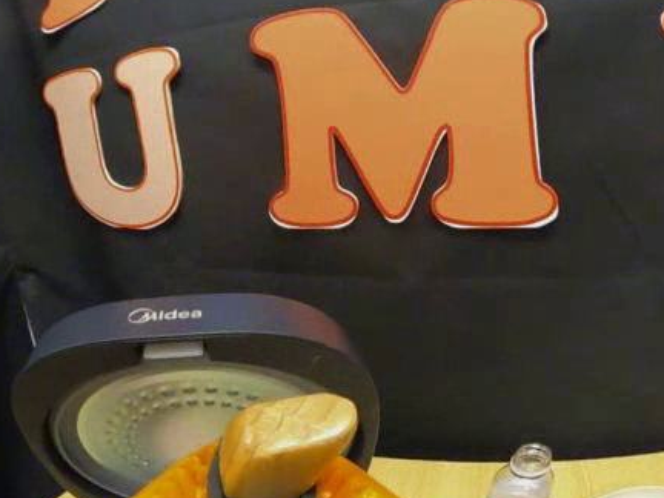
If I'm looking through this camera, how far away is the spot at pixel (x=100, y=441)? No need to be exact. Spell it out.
Two hundred eighty millimetres

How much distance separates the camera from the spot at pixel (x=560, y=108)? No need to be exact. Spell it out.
Five hundred seventeen millimetres

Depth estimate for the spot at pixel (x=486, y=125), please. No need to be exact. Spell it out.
Five hundred forty-three millimetres

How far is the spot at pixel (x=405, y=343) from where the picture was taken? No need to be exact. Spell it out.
Six hundred forty-six millimetres

